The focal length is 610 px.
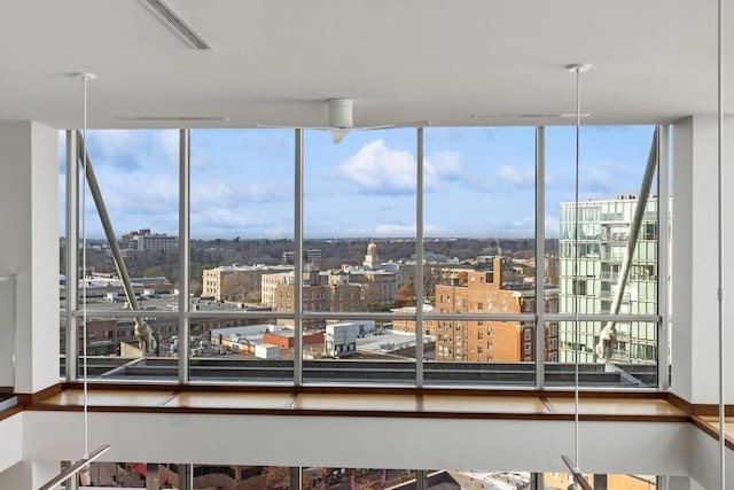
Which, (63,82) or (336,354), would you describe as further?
(336,354)

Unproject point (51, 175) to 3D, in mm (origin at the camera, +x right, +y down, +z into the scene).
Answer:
(-2649, -586, 5152)

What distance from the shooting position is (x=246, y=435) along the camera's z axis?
15.4 ft

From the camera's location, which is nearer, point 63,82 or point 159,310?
point 63,82

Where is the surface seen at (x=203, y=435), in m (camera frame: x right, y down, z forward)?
(-1.25, 1.46, 4.71)

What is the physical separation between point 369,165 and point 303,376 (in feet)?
6.38

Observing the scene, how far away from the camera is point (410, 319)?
535cm

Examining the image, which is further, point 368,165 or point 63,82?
point 368,165

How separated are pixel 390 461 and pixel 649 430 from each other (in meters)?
1.93

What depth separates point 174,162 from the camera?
5.45 m

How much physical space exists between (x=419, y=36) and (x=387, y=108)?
1416mm

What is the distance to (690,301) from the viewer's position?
180 inches

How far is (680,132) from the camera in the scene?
15.5ft

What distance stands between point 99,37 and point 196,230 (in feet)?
9.16

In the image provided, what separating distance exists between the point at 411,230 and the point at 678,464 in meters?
2.71

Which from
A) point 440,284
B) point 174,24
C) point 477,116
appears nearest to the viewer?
point 174,24

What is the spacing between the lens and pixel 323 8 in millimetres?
2508

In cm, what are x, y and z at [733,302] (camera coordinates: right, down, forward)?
(267, 42, 448)

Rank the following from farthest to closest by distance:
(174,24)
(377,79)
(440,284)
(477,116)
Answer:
(440,284), (477,116), (377,79), (174,24)

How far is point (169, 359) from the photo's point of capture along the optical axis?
5.48 metres

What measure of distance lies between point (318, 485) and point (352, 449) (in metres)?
0.79

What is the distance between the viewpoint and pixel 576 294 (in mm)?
5227

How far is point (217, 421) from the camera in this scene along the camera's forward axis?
4715 mm
